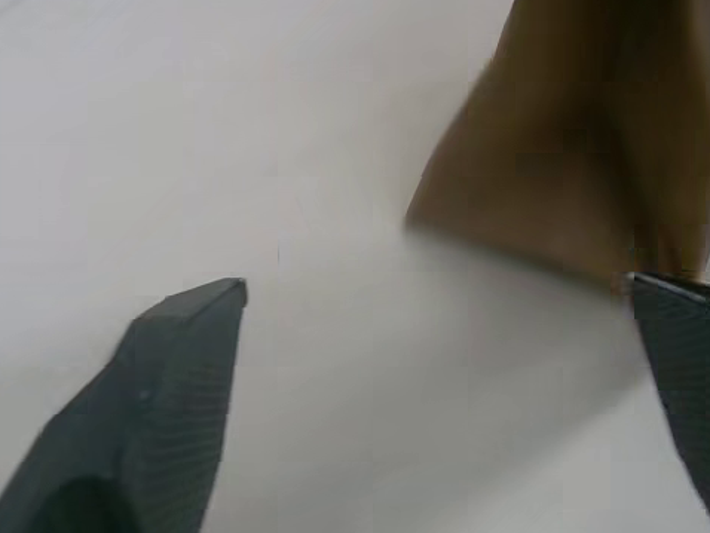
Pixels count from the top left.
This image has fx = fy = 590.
- depth to the surface at (132, 374): 7 cm
- the surface at (700, 400) camera distance: 8 cm
- the surface at (97, 411) camera range: 6 cm
- sensor-to-surface at (204, 348) distance: 8 cm
